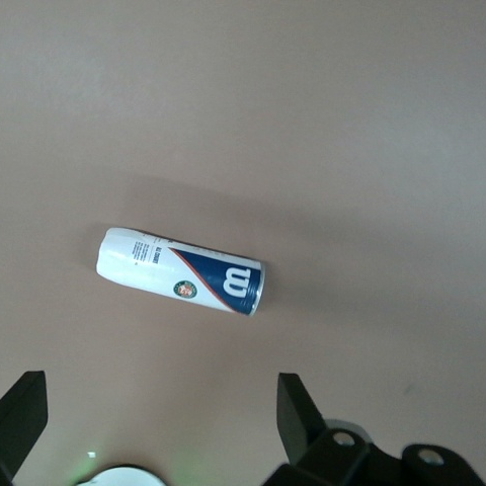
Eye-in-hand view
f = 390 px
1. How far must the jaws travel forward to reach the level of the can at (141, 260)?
Around 12.9 inches forward.
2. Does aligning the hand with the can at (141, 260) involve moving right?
Nope
